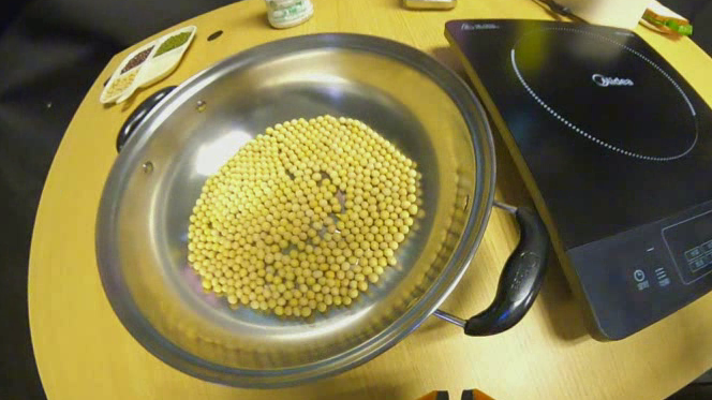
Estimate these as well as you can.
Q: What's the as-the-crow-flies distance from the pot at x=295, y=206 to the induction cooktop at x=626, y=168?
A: 24.7 centimetres
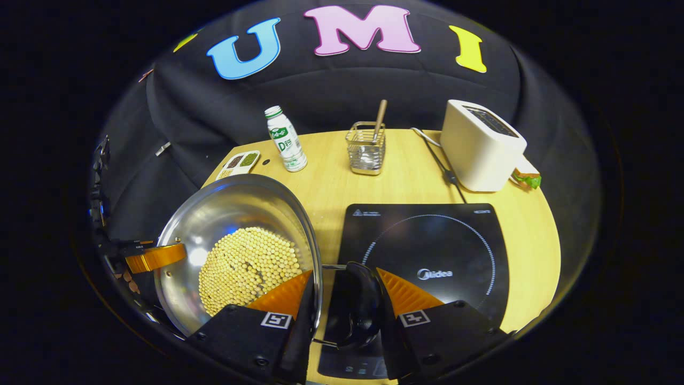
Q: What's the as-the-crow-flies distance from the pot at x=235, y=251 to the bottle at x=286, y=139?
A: 29.4 centimetres
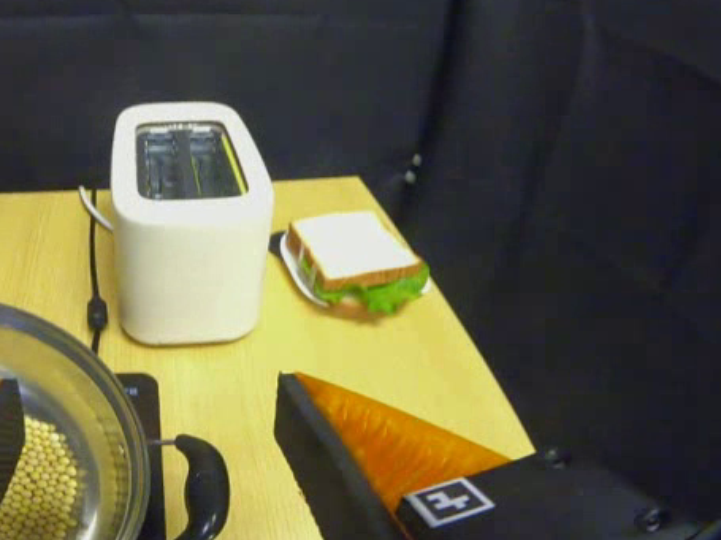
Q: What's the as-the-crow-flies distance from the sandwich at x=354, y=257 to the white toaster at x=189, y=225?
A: 19.0 centimetres
